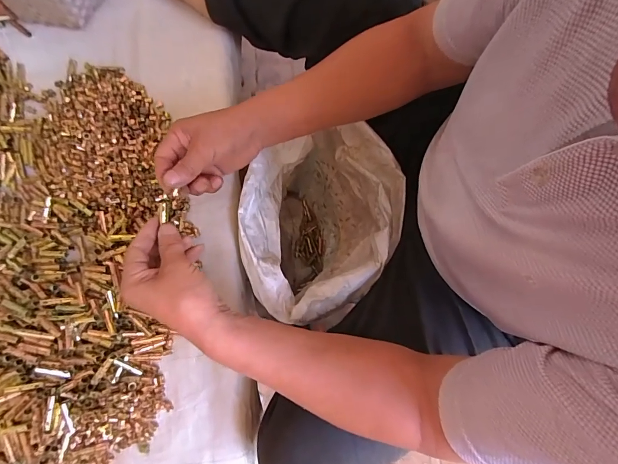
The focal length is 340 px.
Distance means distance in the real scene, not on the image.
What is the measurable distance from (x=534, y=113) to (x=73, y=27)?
2.102 feet

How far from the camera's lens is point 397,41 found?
0.401m

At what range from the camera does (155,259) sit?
15.29 inches

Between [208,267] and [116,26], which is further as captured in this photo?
[116,26]

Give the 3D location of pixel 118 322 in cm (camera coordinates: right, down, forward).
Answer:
(-25.2, 12.0, 45.3)

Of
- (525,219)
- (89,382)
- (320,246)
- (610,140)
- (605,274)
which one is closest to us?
(610,140)

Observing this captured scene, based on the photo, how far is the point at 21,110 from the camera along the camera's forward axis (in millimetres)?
562

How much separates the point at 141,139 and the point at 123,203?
105mm

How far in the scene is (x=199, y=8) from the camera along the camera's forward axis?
0.514 metres

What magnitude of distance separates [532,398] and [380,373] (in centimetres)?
12.9

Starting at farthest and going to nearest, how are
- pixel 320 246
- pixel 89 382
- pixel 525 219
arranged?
1. pixel 320 246
2. pixel 89 382
3. pixel 525 219

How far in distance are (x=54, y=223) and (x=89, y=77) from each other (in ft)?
0.772

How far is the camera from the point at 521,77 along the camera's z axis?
272mm

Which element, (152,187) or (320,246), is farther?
(320,246)

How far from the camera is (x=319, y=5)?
0.452m

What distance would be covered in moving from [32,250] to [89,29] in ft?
1.151

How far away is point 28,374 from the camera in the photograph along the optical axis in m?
0.433

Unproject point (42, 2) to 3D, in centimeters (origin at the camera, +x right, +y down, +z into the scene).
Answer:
(-38.3, -33.0, 49.3)

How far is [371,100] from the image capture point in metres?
0.421

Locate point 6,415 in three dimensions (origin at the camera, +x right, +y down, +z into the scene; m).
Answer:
(-0.371, 0.225, 0.420)

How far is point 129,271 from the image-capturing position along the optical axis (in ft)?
1.122

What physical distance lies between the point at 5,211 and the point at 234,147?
0.378m

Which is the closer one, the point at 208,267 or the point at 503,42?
the point at 503,42
